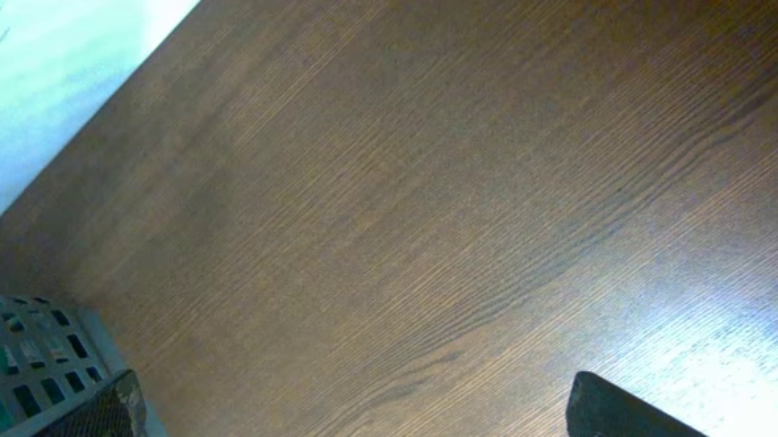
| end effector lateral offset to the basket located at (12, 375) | 26.5 cm left |
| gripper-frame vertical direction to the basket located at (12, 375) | down |
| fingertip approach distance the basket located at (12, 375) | 17.6 cm |
